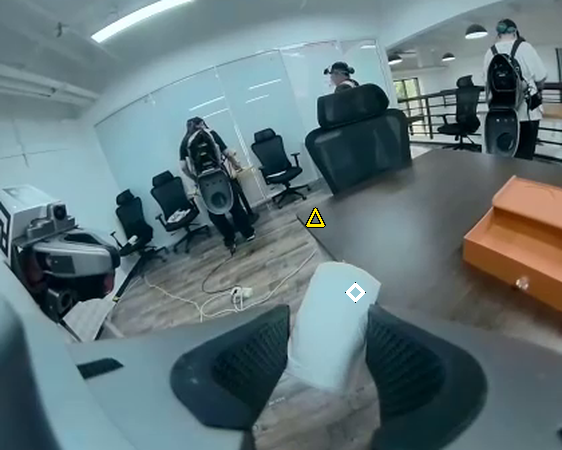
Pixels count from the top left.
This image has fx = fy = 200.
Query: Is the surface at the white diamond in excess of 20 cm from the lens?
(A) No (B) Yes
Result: A
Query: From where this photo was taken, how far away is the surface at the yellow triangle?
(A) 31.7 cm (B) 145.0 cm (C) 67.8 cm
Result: C
